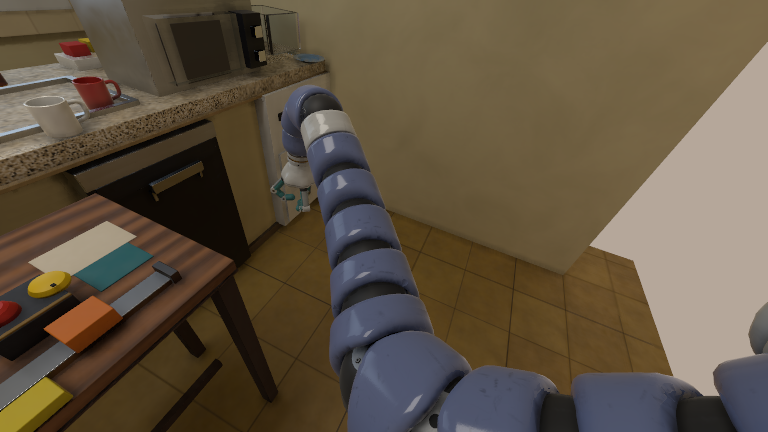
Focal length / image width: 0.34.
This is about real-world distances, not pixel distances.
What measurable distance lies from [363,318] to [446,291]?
1458 millimetres

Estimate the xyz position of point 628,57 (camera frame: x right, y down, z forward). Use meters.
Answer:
(0.981, -0.636, 1.129)

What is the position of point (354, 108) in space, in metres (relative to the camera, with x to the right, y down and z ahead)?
(-0.184, -0.669, 1.751)

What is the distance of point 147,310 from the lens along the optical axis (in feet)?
1.673

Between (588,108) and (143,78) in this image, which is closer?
(143,78)

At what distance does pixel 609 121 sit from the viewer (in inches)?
50.08

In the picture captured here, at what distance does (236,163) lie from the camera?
135.9 cm

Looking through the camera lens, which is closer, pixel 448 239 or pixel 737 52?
pixel 737 52

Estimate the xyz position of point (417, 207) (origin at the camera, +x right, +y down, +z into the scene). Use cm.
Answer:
(23.8, -6.0, 199.8)

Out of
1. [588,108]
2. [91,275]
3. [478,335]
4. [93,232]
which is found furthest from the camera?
[478,335]

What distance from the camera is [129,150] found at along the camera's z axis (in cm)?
88.1

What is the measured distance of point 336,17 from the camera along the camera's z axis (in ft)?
4.879

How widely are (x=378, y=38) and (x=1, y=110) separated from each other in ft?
4.608

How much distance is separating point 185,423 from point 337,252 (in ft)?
3.932

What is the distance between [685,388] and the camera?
0.525ft

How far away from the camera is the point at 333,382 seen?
3.981 ft

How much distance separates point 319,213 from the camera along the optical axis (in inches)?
79.10

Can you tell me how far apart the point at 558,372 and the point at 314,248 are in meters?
1.449

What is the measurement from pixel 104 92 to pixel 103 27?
24.8cm

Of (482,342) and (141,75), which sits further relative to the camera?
(482,342)

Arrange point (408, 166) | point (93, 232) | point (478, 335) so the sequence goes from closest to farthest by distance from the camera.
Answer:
point (93, 232)
point (478, 335)
point (408, 166)

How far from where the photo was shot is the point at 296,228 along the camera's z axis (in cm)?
187.3

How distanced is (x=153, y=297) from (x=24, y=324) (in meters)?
0.151
